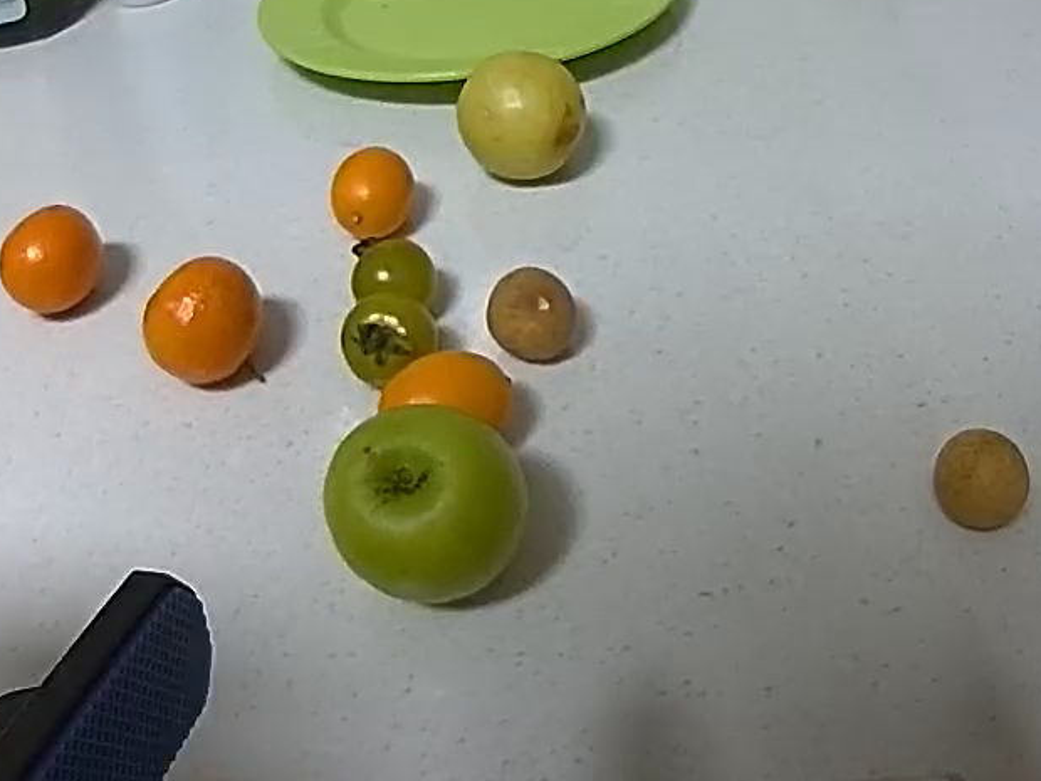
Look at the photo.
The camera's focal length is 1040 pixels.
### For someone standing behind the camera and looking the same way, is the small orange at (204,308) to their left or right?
left

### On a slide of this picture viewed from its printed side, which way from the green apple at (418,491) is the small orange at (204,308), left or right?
left

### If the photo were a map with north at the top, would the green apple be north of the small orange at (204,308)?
no

